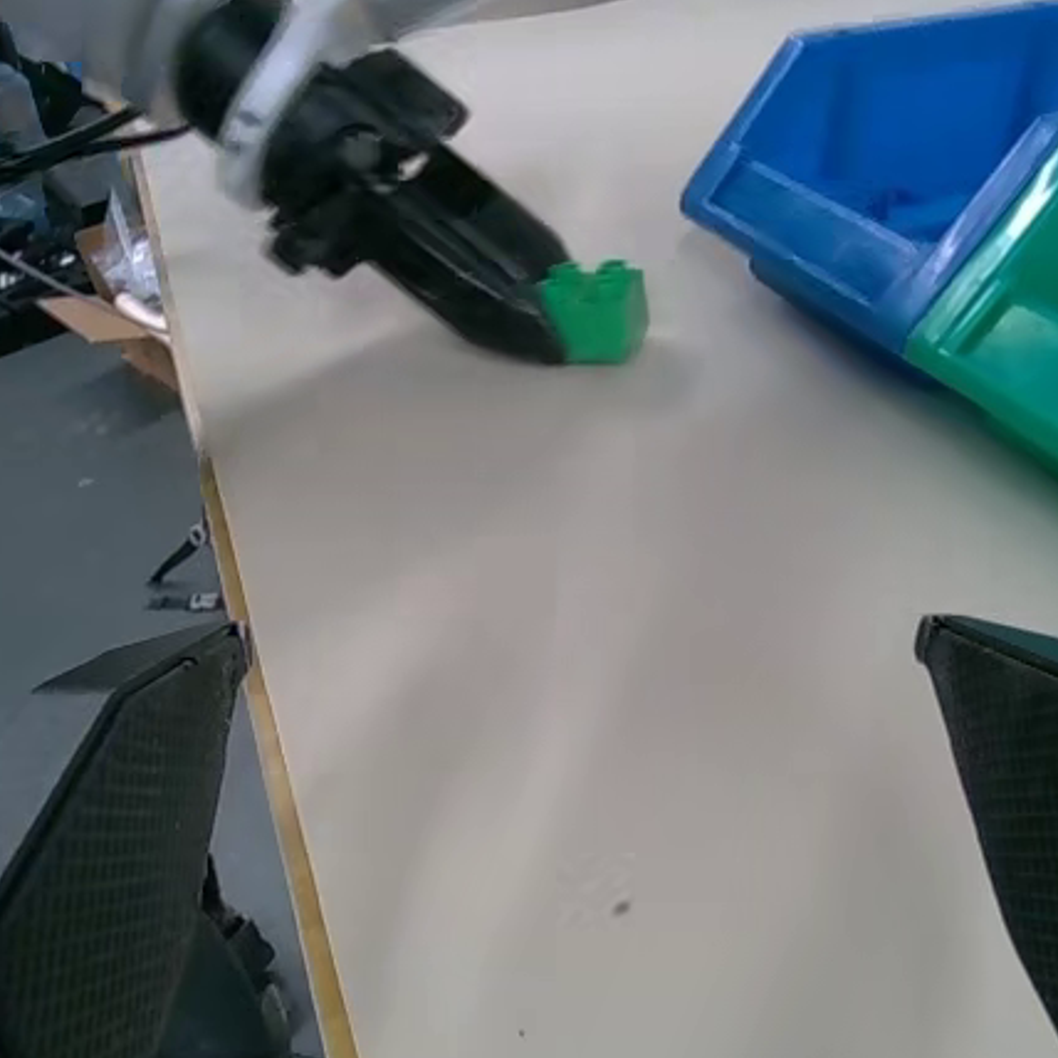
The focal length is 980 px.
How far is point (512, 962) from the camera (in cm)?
16.6
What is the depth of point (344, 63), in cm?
29.3
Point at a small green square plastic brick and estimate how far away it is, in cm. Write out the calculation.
Position in the image: (596, 310)
Endpoints: (547, 311), (646, 311)
Apparent size = 646 - 547 = 99 px
Real size ≈ 3.2 cm
Depth = focal length * real size / apparent size = 980 * 3.2 / 99 = 31.7 cm
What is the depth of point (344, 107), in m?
0.287
